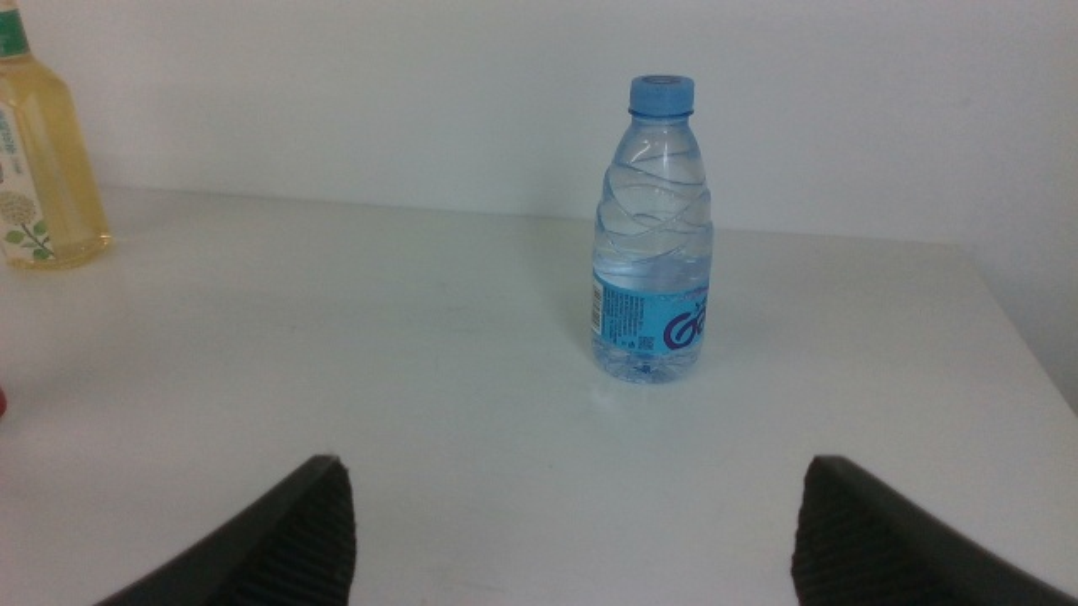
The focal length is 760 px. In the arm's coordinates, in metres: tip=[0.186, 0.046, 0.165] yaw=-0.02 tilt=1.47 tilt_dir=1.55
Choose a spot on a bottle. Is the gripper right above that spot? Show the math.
Bottle: pixel (652, 212)
Going straight down, the gripper lands: below the image
Error right in the image: about 0.050 m
Error up in the image: about 0.269 m
Image right, in the arm's axes = (cos(yaw), sin(yaw)) = (cos(-0.02), sin(-0.02)) = (1.000, -0.020)
Image up, in the arm's axes = (-sin(yaw), cos(yaw)) = (0.020, 1.000)
Move = error right * image right + error up * image up = 0.050 * (1.000, -0.020) + 0.269 * (0.020, 1.000) = (0.055, 0.268) m
New position = tip + move = (0.186, 0.046) + (0.055, 0.268) = (0.241, 0.314) m
Length of the move = sqrt(0.055^2 + 0.268^2) = 0.274 m
Lined up (within 0.02 m)? 0.274 >= 0.02, so no
